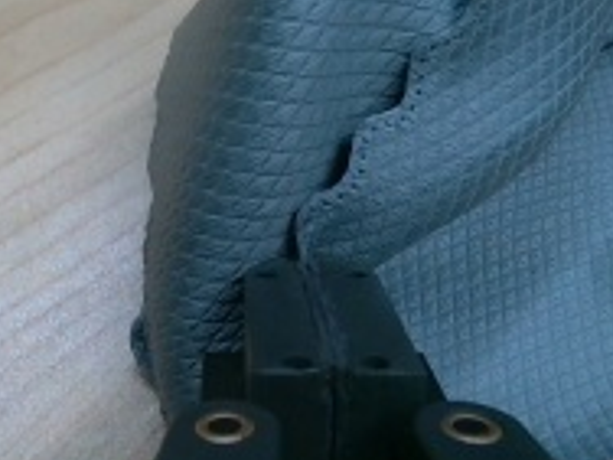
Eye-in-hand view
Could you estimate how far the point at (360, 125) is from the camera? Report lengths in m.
0.106 metres
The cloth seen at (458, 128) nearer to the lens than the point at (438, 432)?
Nope
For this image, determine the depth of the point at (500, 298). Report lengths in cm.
11.5 centimetres
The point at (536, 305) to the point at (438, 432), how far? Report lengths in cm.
5.3 centimetres
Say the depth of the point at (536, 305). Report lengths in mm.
117 millimetres
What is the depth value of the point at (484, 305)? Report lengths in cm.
11.4 centimetres
